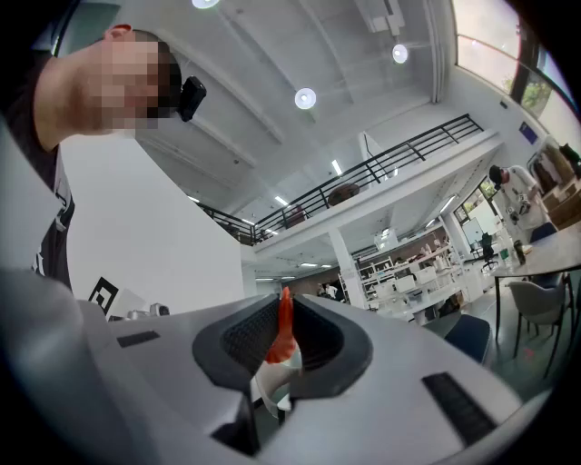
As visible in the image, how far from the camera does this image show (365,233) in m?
4.169

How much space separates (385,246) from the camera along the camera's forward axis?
231.8 centimetres

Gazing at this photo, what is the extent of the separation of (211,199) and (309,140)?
4783 mm

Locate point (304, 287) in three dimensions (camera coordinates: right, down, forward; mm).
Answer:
(852, 3036, 6905)

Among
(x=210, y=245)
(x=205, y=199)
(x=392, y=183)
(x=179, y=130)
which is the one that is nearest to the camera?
(x=210, y=245)

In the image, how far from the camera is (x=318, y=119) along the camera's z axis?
3690 millimetres

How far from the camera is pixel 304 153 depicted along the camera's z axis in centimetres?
437.6

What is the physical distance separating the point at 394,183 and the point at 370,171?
716mm

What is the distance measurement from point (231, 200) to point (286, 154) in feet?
10.144

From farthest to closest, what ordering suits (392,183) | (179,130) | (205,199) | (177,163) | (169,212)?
(205,199), (177,163), (179,130), (392,183), (169,212)

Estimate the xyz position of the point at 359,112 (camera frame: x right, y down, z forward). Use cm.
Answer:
(221.7, -370.6, 323.2)

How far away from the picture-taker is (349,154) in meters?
4.652

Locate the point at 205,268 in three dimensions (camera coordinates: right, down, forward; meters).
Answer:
(-0.787, 0.365, 1.165)

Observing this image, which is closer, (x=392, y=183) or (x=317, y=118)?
(x=392, y=183)

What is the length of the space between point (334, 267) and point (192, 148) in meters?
7.713

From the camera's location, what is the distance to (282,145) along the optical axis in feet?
13.478

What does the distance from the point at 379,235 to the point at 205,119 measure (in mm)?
5352

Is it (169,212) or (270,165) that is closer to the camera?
(169,212)

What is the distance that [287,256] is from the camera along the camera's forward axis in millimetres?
4873

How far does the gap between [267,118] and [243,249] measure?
3.825m

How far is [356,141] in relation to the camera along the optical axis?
4.122 meters

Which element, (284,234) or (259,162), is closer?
(284,234)

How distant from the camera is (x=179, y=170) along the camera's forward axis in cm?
408.0
